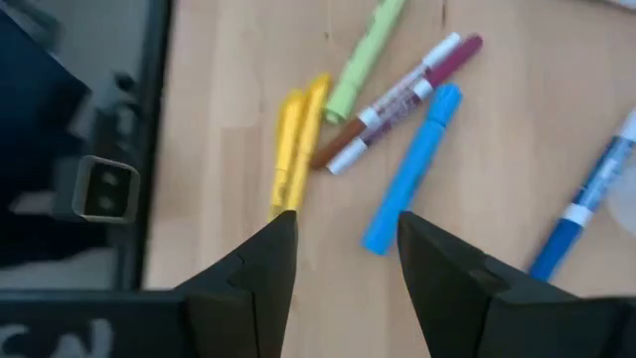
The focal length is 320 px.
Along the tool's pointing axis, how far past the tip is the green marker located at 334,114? 0.133 m.
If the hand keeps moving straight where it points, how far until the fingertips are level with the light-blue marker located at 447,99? 0.117 m.
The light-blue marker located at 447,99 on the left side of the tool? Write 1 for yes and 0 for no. 0
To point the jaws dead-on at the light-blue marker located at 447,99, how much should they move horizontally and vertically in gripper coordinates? 0.075 m to the right, 0.029 m up.
